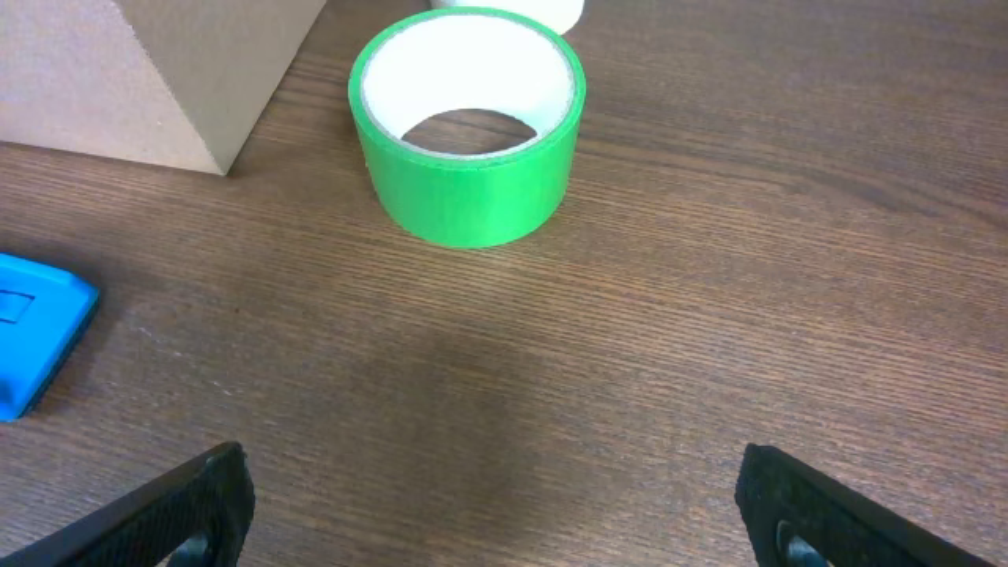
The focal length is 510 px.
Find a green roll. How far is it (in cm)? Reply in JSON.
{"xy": [463, 57], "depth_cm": 22.4}
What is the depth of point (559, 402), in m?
0.185
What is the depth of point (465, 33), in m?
0.215
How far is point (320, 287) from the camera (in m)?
0.205
